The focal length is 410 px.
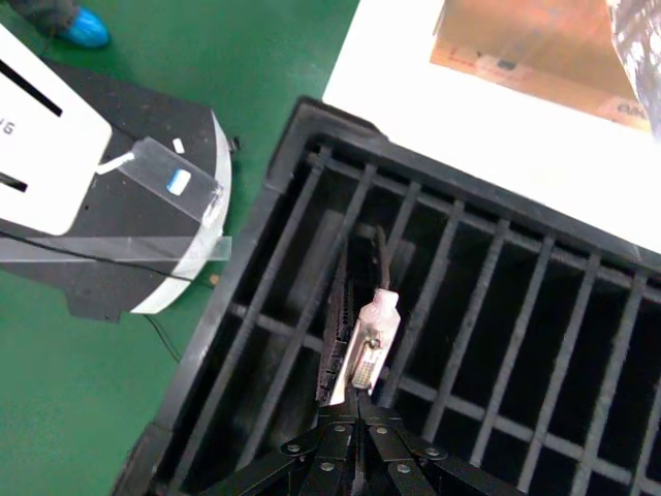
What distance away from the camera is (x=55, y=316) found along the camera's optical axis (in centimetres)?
110.5

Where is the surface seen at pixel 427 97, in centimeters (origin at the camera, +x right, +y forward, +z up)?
(11.3, 48.5, 18.4)

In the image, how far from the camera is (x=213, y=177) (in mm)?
918

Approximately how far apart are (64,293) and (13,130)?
1.928ft

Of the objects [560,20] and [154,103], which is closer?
[560,20]

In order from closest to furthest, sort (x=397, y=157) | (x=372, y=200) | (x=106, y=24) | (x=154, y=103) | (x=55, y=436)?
(x=397, y=157), (x=372, y=200), (x=154, y=103), (x=55, y=436), (x=106, y=24)

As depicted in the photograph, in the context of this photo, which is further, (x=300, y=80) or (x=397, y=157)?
(x=300, y=80)

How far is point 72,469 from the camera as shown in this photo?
104.8cm

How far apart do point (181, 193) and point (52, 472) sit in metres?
0.824

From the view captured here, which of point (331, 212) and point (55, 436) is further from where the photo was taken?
point (55, 436)

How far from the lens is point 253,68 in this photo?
1.241 m

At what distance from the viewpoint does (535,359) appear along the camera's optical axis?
0.342m

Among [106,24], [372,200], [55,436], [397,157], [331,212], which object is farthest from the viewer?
[106,24]

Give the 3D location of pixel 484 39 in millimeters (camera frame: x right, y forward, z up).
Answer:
(160, 422, 222)

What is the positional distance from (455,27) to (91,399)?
119.6cm

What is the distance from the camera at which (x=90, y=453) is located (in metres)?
1.055

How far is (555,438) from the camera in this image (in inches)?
11.97

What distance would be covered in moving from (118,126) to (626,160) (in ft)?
3.200

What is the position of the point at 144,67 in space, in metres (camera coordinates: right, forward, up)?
(-0.580, 1.234, 0.563)

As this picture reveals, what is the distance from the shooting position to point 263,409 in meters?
0.309

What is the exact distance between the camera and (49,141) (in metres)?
0.749

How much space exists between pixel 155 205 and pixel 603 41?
84.1 cm

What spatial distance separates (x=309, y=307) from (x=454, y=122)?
0.302 meters
